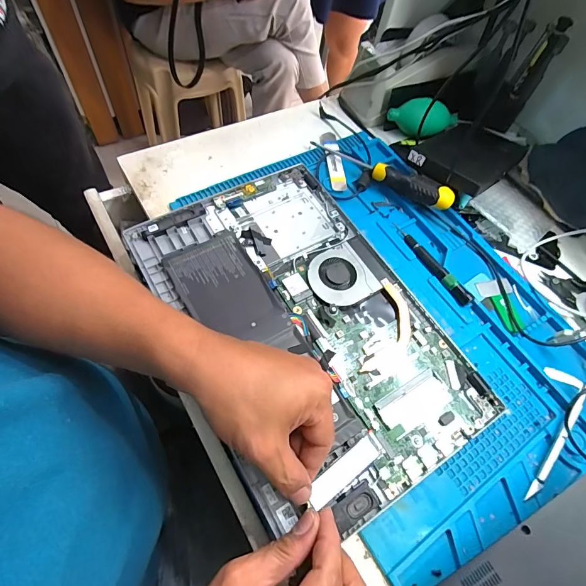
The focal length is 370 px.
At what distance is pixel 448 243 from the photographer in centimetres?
45.8

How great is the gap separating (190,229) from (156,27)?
3.163ft

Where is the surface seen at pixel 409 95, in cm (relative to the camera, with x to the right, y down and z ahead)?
(16.5, -27.9, 51.6)

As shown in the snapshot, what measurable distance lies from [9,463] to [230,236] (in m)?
0.272

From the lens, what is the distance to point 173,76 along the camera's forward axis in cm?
106.3

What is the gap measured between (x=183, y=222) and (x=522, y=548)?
427 mm

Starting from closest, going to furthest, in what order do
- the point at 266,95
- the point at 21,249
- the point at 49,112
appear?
the point at 21,249 < the point at 49,112 < the point at 266,95

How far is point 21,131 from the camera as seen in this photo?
59.2 centimetres

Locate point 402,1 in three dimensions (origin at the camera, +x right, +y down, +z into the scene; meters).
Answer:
(0.149, -0.396, 0.497)

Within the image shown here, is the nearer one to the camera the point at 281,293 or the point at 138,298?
the point at 138,298

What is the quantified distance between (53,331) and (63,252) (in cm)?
6.2

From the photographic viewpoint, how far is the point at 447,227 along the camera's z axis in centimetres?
46.9

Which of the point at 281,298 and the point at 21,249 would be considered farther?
the point at 281,298

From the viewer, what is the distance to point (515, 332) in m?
0.403

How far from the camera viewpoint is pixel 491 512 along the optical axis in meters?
0.318

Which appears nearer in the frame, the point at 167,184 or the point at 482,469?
the point at 482,469

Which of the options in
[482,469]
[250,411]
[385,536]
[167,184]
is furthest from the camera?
[167,184]

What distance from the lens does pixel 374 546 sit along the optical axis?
294 mm

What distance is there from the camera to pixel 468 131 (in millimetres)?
536

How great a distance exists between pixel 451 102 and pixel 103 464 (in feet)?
2.184

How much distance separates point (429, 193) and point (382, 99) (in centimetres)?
17.6

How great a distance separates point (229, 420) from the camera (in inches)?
9.48

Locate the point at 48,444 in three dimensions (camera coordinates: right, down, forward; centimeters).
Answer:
(-17.6, 10.9, 26.3)
